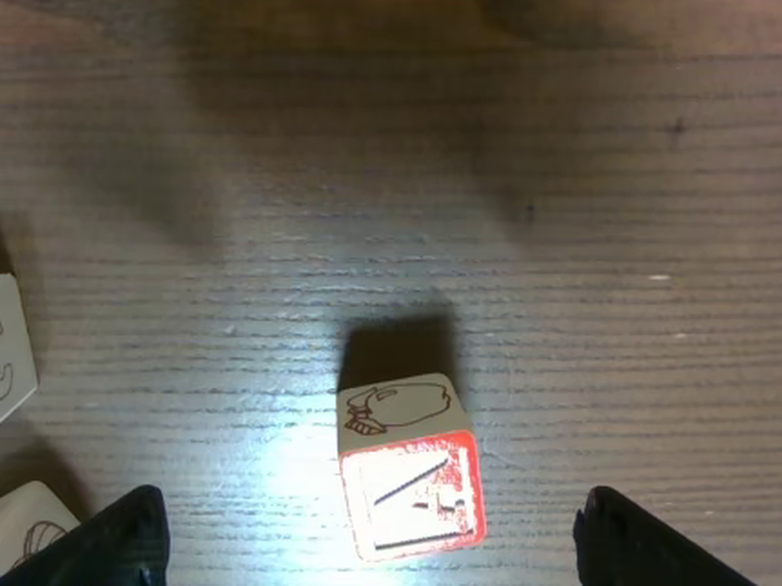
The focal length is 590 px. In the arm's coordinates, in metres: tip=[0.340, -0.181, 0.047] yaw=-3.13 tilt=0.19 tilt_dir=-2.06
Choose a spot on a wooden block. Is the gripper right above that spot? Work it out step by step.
Wooden block: pixel (4, 534)
Where the gripper would land: (352, 439)
Gap right in the picture ≈ -0.079 m
Gap up in the picture ≈ -0.028 m
Picture right, in the arm's axes = (cos(yaw), sin(yaw)) = (cos(-3.13), sin(-3.13)) = (-1.000, -0.012)
Picture up, in the arm's axes = (-sin(yaw), cos(yaw)) = (0.012, -1.000)
Move = gap right × picture right + gap up × picture up = -0.079 × (-1.000, -0.012) + (-0.028) × (0.012, -1.000) = (0.079, 0.029) m
New position = tip + move = (0.340, -0.181) + (0.079, 0.029) = (0.419, -0.152) m
Distance to move = √(0.079² + 0.029²) = 0.084 m
Lined up (within 0.02 m)? 0.084 ≥ 0.02, so no
